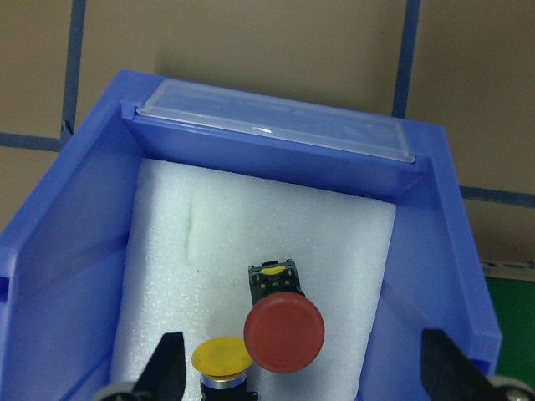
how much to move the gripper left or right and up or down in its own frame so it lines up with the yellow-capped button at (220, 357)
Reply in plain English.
The alignment correction needed for the yellow-capped button at (220, 357) in the tool frame is 4.3 centimetres left and 4.6 centimetres down.

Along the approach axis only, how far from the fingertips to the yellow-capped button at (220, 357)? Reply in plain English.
The fingertips would draw even with the yellow-capped button at (220, 357) after a forward move of 7.1 centimetres.

